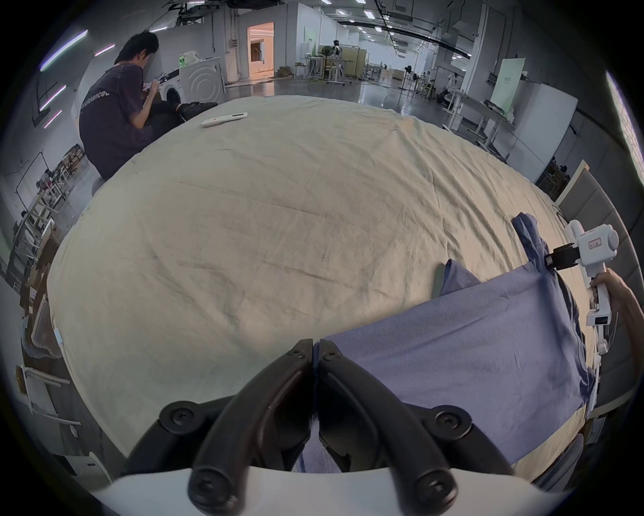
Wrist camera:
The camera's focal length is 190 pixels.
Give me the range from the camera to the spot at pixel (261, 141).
14.0 in.

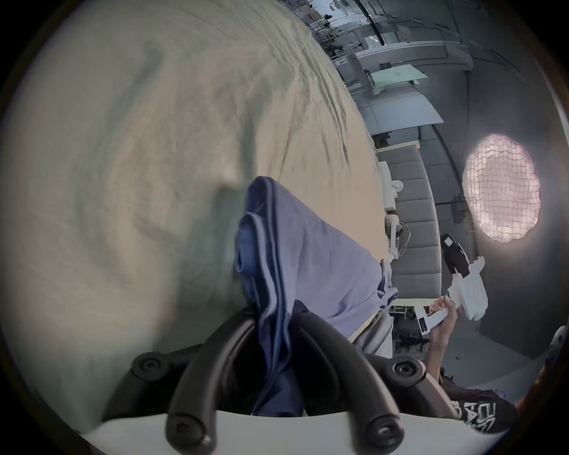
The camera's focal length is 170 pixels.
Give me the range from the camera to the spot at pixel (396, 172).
40.7 in.

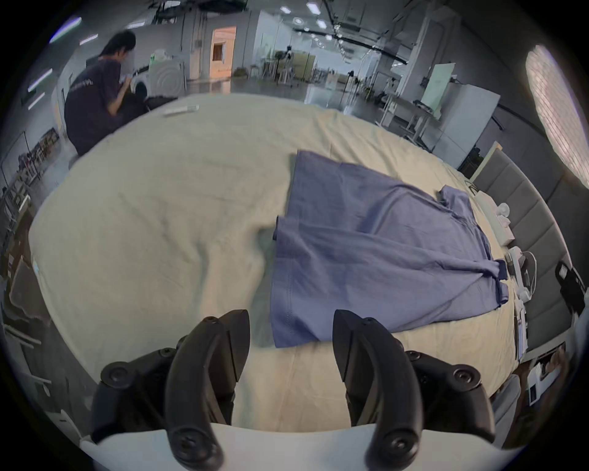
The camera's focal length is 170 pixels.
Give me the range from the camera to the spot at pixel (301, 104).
26.9 in.

